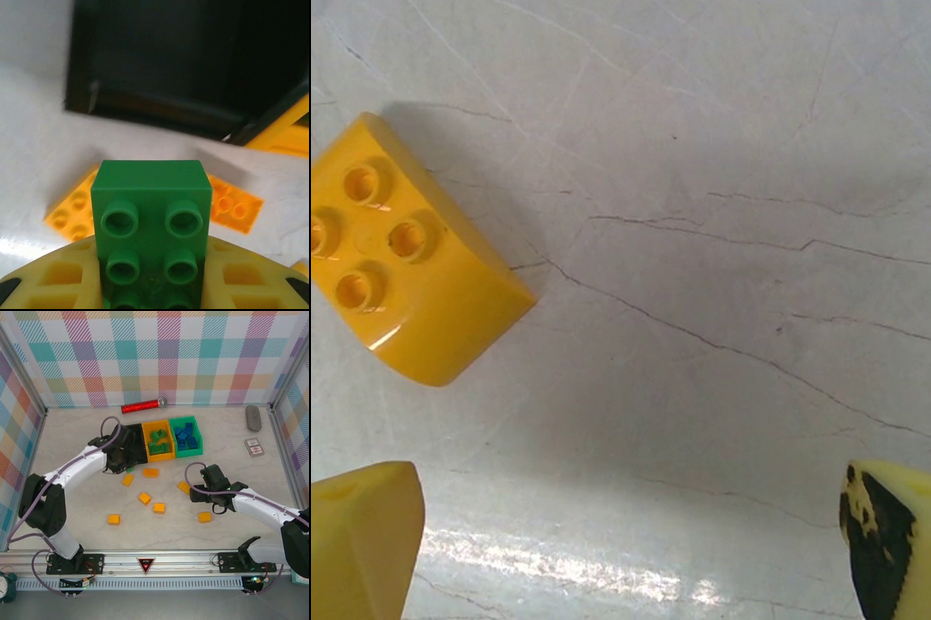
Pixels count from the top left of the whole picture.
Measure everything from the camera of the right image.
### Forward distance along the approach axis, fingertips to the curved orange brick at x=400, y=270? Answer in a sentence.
I'd say 4.0 centimetres.

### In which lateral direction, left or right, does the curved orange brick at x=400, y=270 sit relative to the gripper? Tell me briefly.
My answer: left.

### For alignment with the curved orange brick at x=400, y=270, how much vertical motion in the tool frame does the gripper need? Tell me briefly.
Just 2.1 centimetres up.

